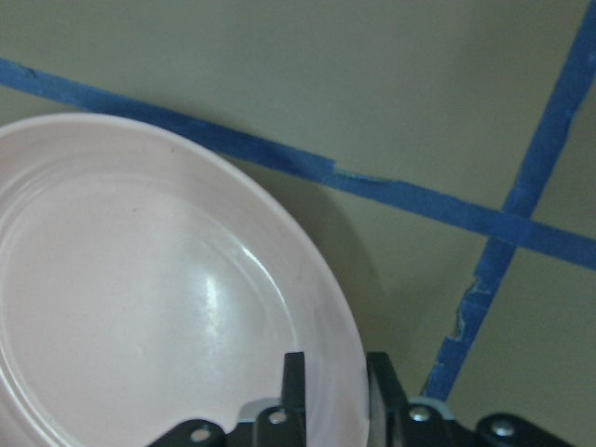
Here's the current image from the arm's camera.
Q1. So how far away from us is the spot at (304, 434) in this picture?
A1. 109 mm

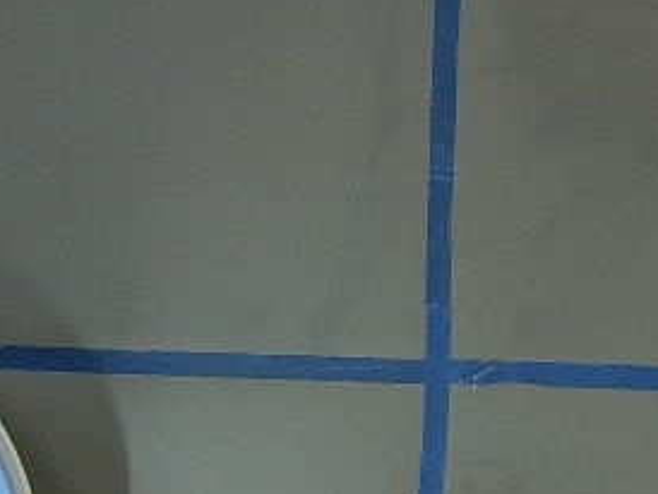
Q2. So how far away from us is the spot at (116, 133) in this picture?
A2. 455 mm

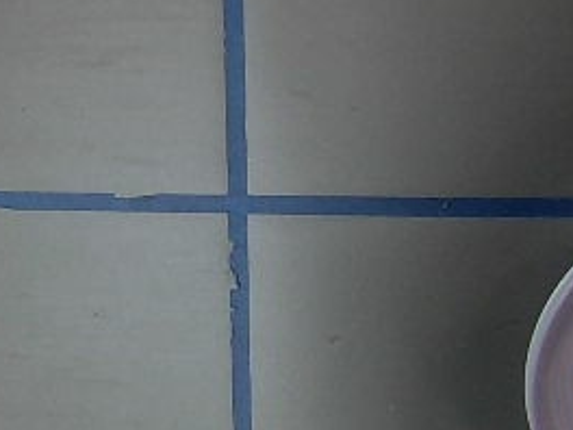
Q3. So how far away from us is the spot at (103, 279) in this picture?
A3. 529 mm

